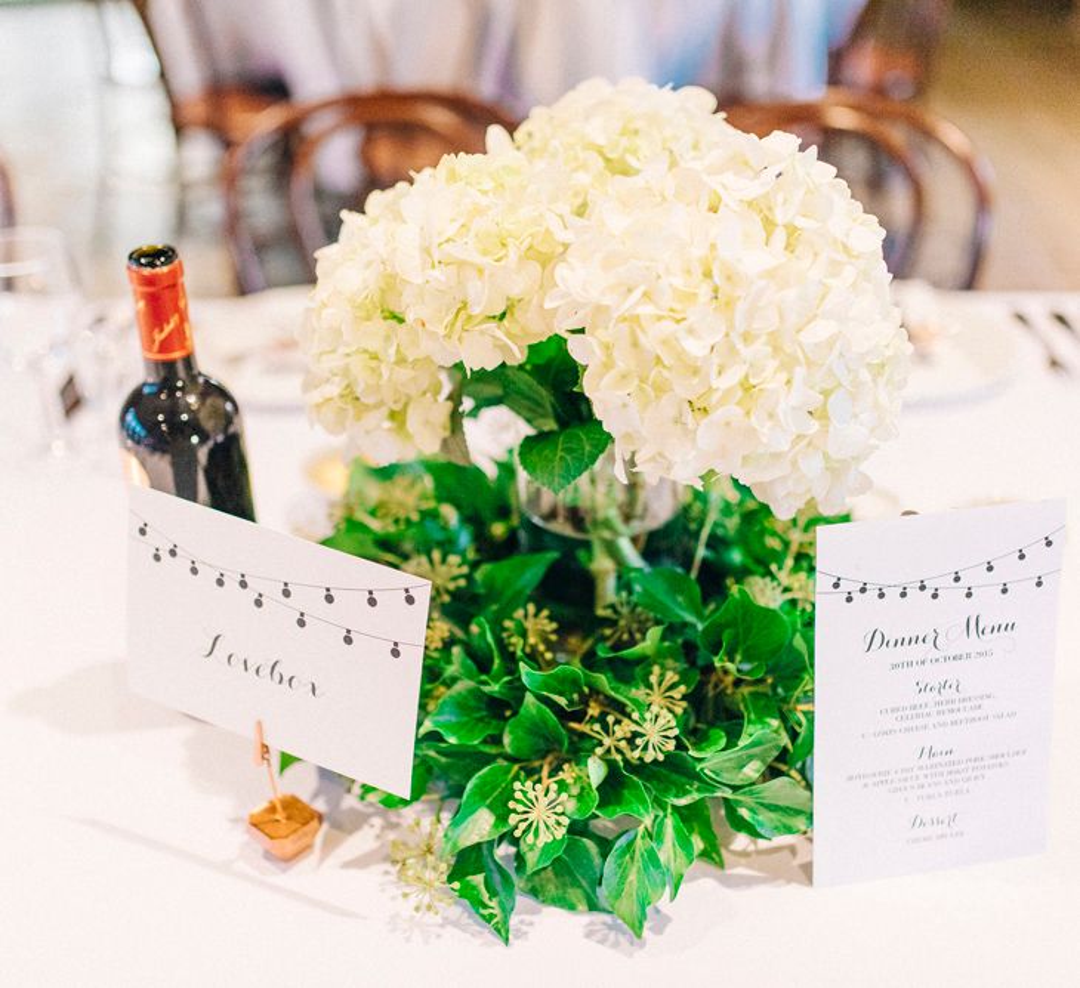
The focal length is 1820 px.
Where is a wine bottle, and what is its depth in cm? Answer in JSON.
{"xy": [179, 401], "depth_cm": 100.8}
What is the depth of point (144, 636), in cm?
97.1
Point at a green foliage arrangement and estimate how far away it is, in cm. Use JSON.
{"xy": [594, 694], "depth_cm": 93.6}
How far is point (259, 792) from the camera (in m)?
0.997
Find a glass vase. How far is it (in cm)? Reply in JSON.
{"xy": [602, 516], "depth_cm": 101.6}
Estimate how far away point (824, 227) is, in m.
0.838
